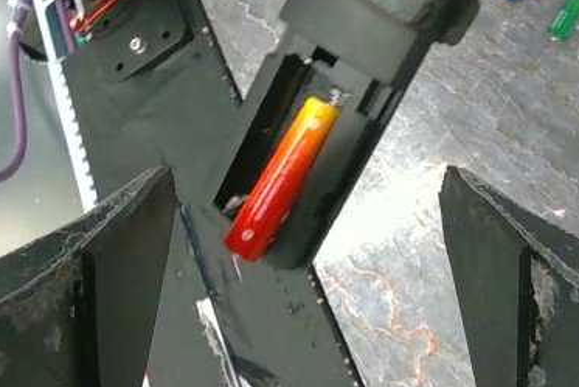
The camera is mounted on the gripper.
Need to know how long the orange-red battery at 270,202 is before moving on. Round it.

4 cm.

How far back from the lens is the orange-red battery at 270,202? Round it.

15 cm.

